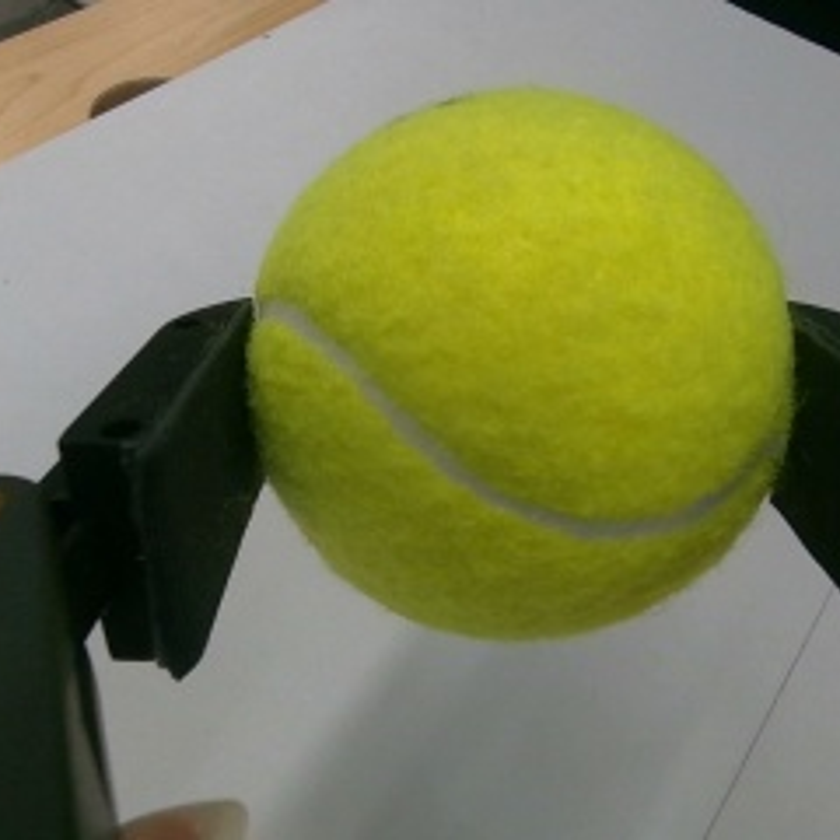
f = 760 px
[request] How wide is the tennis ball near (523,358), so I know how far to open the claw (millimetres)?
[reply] 67 millimetres
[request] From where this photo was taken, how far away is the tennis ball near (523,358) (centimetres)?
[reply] 7.9 centimetres
